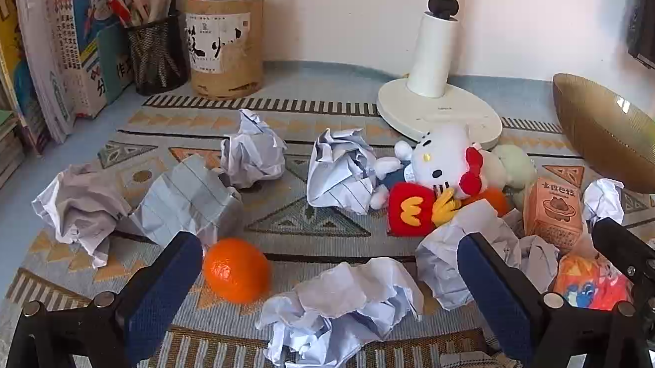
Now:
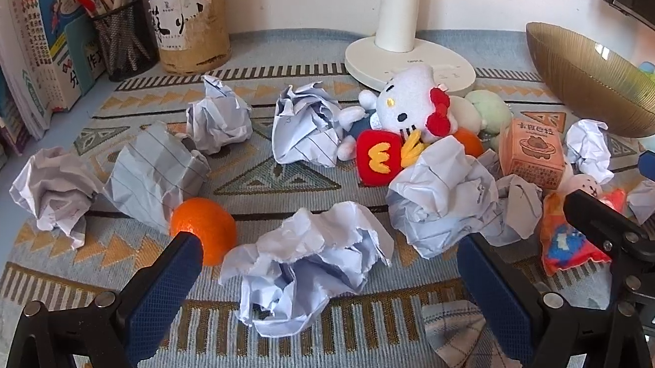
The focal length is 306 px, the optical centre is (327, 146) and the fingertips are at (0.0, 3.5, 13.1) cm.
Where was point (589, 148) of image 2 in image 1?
[604, 207]
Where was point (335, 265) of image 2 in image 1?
[368, 316]
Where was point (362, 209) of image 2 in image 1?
[398, 266]
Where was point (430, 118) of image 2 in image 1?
[463, 177]
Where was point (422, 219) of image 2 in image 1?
[451, 278]
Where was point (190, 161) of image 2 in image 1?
[227, 200]
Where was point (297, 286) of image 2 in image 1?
[332, 334]
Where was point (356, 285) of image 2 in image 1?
[382, 334]
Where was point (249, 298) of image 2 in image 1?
[283, 341]
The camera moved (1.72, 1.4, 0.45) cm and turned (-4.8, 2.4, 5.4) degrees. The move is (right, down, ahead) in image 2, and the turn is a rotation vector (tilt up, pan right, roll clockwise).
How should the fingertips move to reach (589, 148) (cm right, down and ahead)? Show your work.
In image 1: (604, 207)
Lens distortion: too large to triangulate
Depth by eye ≈ 19.4 cm
Right of the camera ≈ 22.8 cm
Down from the camera ≈ 0.2 cm
Offset = (right, down, depth) − fingertips = (22.8, 0.2, 19.4) − (0.0, 3.5, 13.1) = (22.8, -3.3, 6.3) cm
Would closing now pinch that exact spot? no
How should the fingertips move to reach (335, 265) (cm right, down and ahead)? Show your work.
In image 1: (368, 316)
Lens distortion: too large to triangulate
Depth by eye ≈ 12.8 cm
Right of the camera ≈ 0.4 cm
Down from the camera ≈ 5.3 cm
Offset = (right, down, depth) − fingertips = (0.4, 5.3, 12.8) − (0.0, 3.5, 13.1) = (0.4, 1.8, -0.3) cm
Would closing now pinch that exact spot? maybe
